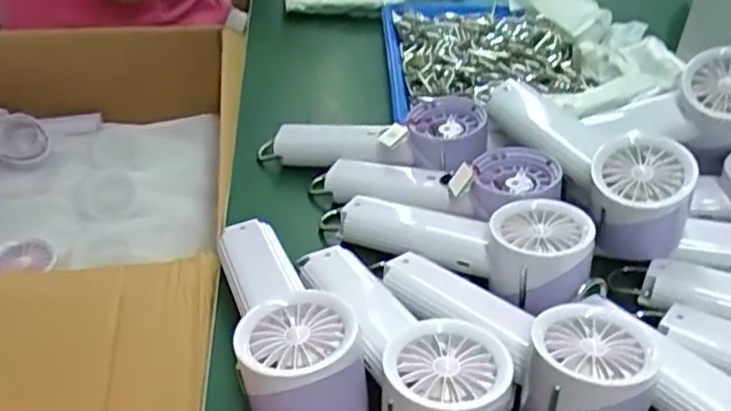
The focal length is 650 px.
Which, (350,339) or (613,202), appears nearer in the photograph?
(350,339)

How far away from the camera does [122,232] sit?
2.346 feet

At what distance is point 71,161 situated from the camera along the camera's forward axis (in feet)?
2.839

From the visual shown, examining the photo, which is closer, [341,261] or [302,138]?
[341,261]

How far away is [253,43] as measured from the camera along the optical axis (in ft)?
2.725

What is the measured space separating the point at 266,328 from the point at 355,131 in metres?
0.249

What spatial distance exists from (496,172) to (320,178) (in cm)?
14.1

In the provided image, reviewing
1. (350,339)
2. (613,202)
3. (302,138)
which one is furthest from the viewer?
(302,138)

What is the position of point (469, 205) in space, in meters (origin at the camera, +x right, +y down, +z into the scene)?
(0.075, 0.000, 0.472)

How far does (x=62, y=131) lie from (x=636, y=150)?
2.333 ft

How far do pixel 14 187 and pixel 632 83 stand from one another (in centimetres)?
68.5

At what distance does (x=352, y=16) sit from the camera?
0.871 meters

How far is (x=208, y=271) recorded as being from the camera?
1.573ft

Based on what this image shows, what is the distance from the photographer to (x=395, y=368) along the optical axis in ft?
1.055

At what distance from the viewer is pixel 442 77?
2.178ft

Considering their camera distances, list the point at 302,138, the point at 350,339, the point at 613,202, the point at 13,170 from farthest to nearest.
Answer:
the point at 13,170 → the point at 302,138 → the point at 613,202 → the point at 350,339

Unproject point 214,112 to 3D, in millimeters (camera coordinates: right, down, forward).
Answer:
(-199, -123, 858)

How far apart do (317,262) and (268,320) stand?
96 mm

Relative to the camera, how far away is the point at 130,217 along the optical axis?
0.722 metres

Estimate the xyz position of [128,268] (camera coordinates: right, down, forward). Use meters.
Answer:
(-0.176, 0.047, 0.484)

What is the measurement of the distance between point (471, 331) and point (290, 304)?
9.7 centimetres

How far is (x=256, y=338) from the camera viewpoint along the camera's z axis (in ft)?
1.091

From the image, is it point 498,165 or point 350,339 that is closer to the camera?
point 350,339
